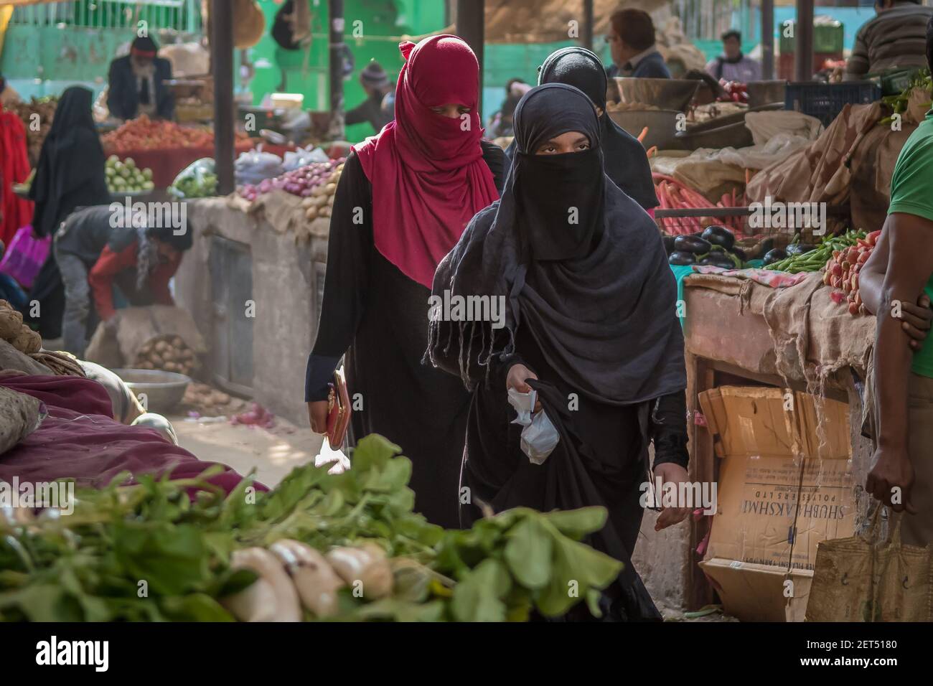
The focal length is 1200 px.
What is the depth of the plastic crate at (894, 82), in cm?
556.6
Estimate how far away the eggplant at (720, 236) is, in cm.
507.0
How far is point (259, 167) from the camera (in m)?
8.77
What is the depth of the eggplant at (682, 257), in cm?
493.4
